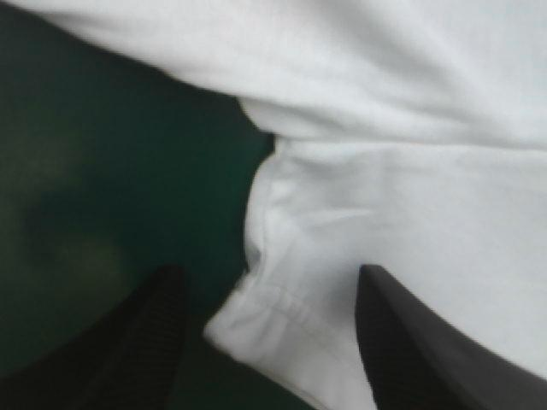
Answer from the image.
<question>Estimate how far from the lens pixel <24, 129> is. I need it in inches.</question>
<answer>4.0 inches</answer>
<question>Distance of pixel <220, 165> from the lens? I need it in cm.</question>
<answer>11.3 centimeters</answer>
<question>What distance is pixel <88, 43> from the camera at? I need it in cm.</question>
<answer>9.8 centimeters</answer>
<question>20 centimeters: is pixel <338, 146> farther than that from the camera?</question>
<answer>No</answer>
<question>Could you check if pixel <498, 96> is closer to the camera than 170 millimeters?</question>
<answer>Yes</answer>
